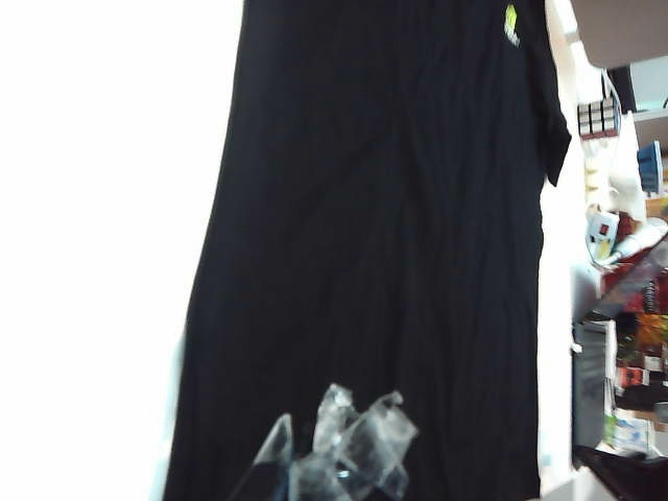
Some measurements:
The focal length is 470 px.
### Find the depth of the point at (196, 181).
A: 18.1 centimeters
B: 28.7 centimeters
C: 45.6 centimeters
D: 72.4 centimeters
A: 18.1 centimeters

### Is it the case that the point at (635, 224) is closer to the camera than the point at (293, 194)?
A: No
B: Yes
A: No

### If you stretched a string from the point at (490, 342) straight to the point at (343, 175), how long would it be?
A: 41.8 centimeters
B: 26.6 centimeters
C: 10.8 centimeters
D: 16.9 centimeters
B: 26.6 centimeters

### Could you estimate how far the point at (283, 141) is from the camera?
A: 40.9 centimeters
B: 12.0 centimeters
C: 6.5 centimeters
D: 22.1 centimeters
D: 22.1 centimeters

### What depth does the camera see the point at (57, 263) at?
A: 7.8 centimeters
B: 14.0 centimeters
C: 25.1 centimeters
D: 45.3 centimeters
B: 14.0 centimeters

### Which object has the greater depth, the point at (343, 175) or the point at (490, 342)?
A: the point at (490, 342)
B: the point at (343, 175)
A: the point at (490, 342)

